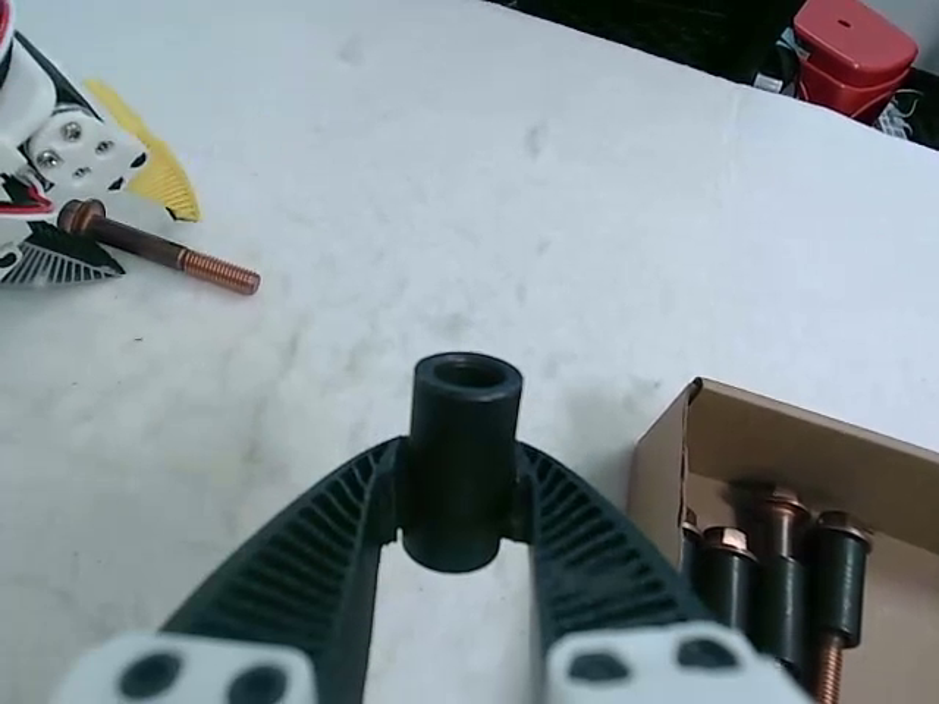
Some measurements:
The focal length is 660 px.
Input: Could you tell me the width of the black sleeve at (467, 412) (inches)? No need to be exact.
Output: 1 inch
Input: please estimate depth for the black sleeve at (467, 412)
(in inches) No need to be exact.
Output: 5 inches
